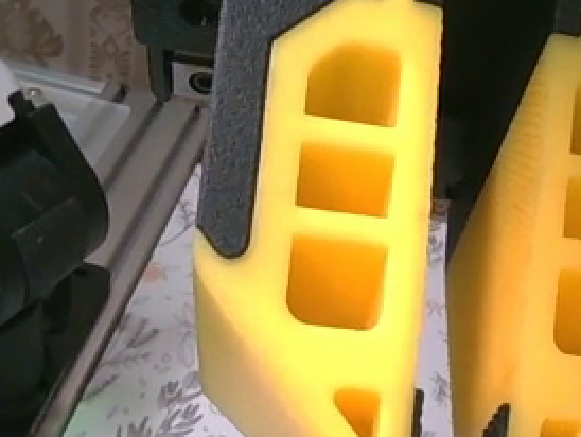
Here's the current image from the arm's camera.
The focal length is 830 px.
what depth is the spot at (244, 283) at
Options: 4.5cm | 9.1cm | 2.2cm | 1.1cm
9.1cm
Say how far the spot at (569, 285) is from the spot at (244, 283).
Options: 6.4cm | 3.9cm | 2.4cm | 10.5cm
3.9cm
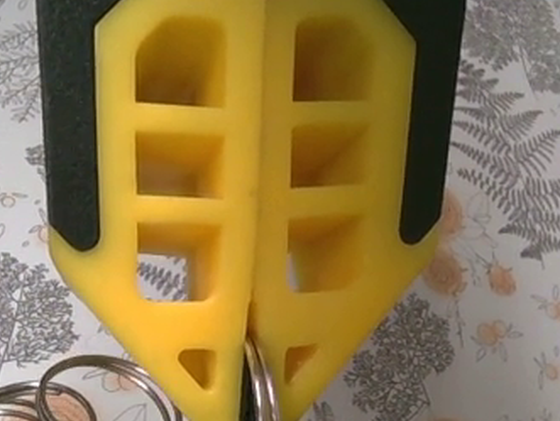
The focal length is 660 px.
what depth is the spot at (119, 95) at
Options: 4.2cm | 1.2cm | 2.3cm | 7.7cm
7.7cm
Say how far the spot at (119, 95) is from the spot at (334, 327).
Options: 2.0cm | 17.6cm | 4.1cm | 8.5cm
4.1cm
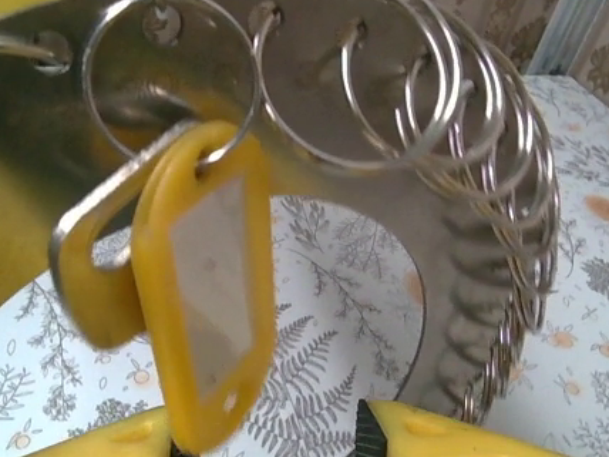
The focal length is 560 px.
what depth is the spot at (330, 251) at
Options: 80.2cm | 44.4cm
44.4cm
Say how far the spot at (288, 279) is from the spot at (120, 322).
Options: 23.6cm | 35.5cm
35.5cm
